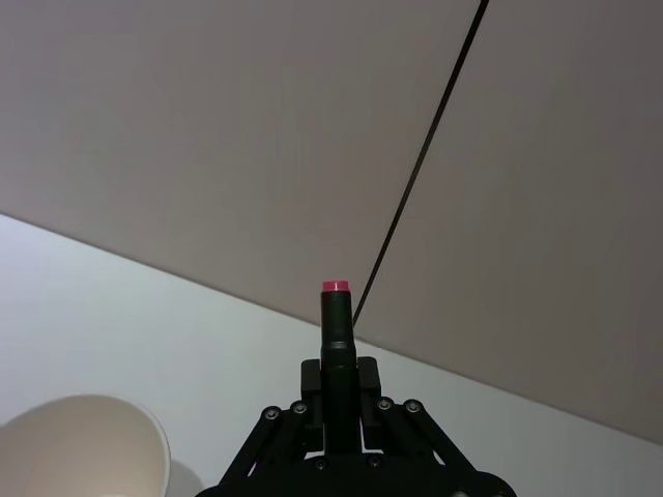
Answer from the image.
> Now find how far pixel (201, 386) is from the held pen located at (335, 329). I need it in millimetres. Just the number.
229
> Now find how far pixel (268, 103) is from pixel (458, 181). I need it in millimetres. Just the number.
141
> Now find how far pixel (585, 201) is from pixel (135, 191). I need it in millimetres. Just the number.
357
